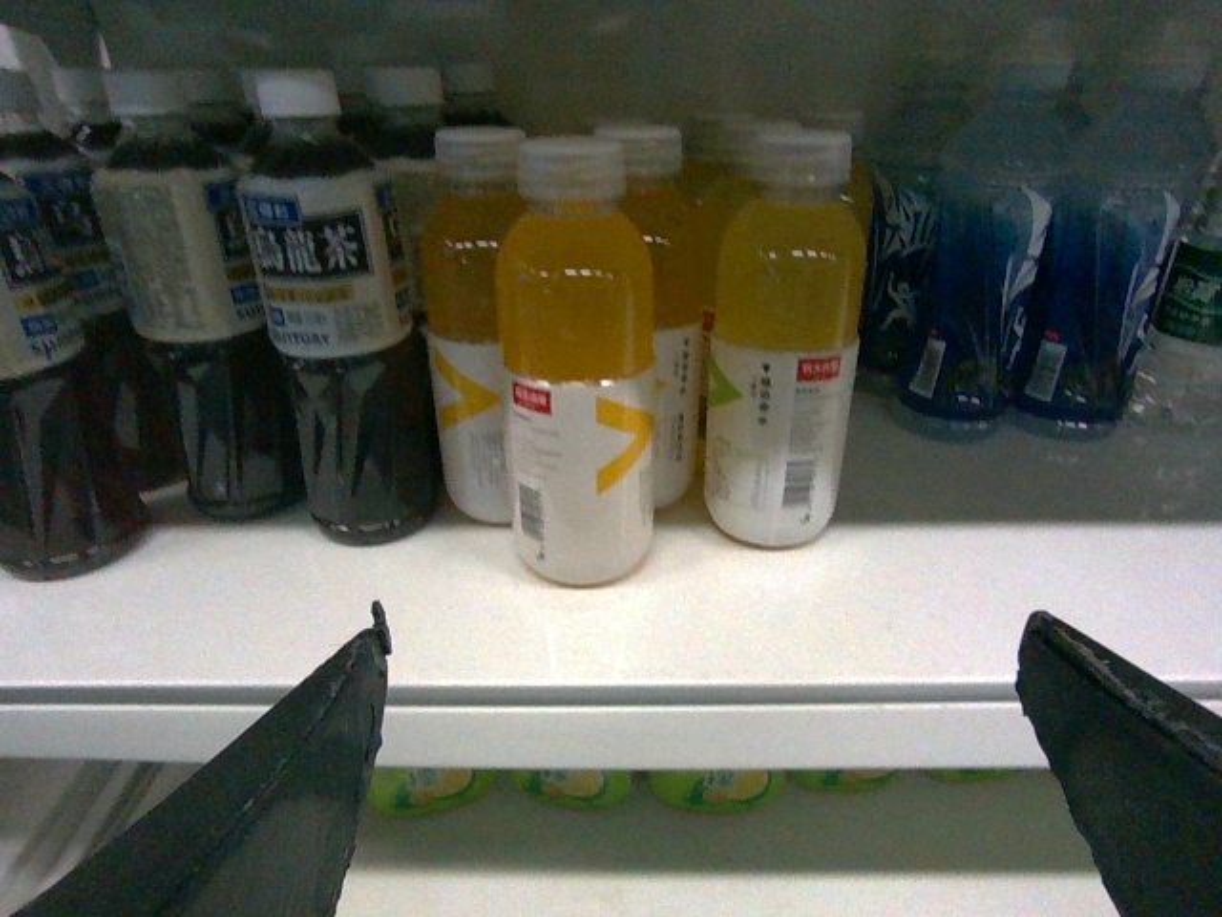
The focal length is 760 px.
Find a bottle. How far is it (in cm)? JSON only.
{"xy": [575, 276], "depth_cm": 28.0}
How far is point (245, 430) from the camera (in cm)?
37.0
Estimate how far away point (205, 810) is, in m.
0.07
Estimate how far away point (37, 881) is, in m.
0.52
